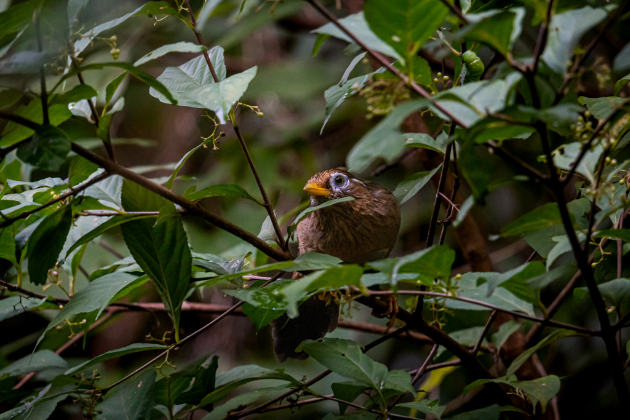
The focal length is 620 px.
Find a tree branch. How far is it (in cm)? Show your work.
Location: (181, 202)
Edges: (72, 145), (291, 258)
Span in the image = √((291 − 72)² + (258 − 145)²) = 246 px
Physical span ≈ 18.5 cm
Depth = focal length × physical span / span in the image = 620 × 18.5 / 246 = 46.6 cm
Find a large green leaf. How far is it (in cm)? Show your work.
Location: (159, 247)
Edges: (126, 179), (178, 326)
Span in the image = √((178 − 126)² + (326 − 179)²) = 156 px
Physical span ≈ 12.0 cm
Depth = focal length × physical span / span in the image = 620 × 12.0 / 156 = 47.7 cm
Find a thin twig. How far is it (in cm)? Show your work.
Location: (484, 305)
Edges: (363, 292), (600, 332)
Span in the image = √((600 − 363)² + (332 − 292)²) = 240 px
Physical span ≈ 17.2 cm
Depth = focal length × physical span / span in the image = 620 × 17.2 / 240 = 44.4 cm
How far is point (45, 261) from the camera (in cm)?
47.6
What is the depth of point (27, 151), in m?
0.411
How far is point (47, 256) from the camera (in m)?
0.475
